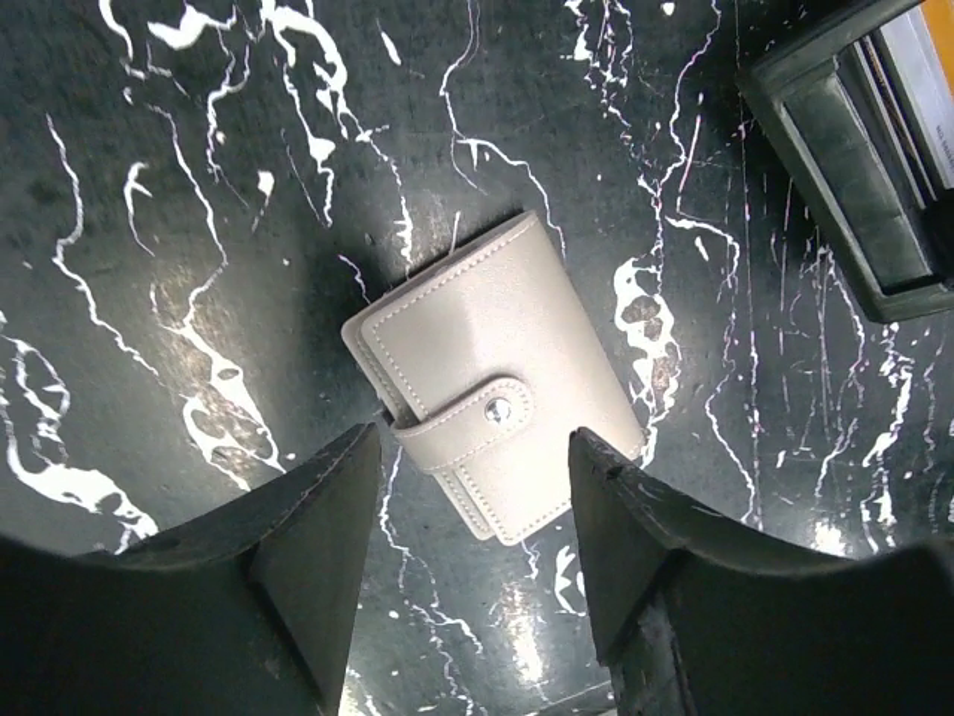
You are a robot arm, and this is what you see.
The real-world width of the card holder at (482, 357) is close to 8.2cm.
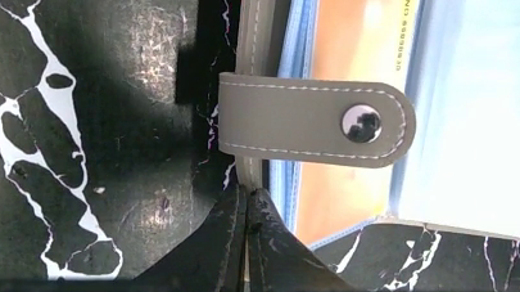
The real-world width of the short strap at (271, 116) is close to 2.0cm.
